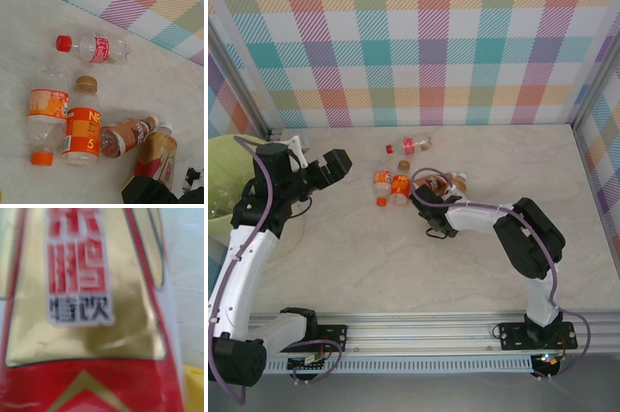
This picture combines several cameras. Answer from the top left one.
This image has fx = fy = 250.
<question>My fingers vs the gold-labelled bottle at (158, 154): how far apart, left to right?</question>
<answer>Right: 6.9cm.</answer>
